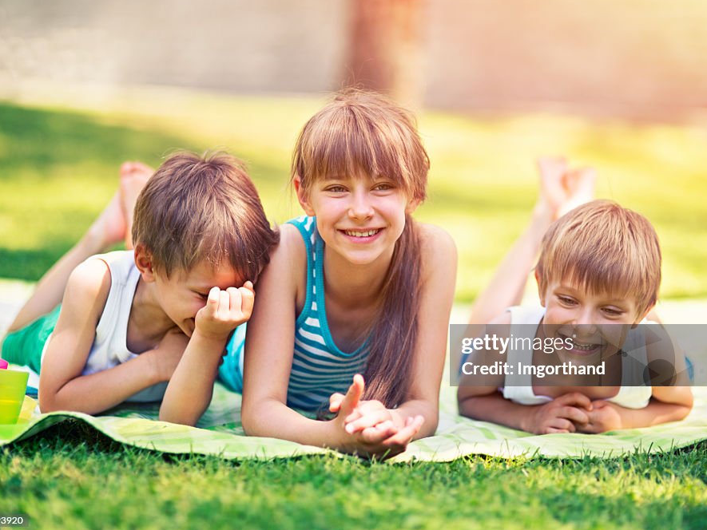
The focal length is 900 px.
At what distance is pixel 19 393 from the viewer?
3149 mm

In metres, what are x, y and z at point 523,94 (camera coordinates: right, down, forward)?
(3.22, -3.22, 17.04)

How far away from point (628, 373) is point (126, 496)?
2.16 metres

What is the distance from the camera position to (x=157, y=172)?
347 cm

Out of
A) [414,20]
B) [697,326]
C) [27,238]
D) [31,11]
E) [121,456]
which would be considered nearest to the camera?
[121,456]

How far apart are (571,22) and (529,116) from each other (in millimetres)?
2456

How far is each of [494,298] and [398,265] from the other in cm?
120

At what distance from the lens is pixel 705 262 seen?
899cm

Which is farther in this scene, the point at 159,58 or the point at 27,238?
the point at 159,58

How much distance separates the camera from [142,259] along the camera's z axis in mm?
3374

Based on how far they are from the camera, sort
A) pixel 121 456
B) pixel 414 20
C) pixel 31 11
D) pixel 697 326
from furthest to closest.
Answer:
pixel 31 11
pixel 414 20
pixel 697 326
pixel 121 456

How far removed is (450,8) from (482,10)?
60 centimetres

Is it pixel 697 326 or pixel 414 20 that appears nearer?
pixel 697 326

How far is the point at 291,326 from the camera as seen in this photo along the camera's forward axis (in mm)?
3419

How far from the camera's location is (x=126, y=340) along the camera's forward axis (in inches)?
142

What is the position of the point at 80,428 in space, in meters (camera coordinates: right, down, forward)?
(-0.95, 0.57, 3.15)

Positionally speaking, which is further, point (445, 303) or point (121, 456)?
point (445, 303)

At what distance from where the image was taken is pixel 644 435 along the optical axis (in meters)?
3.55

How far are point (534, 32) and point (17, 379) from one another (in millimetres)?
15458

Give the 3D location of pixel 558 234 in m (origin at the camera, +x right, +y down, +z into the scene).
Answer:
(0.84, -0.13, 3.68)

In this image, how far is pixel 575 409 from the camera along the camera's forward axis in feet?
11.9

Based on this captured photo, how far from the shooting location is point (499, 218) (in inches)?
428

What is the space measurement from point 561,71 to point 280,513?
15.7 meters
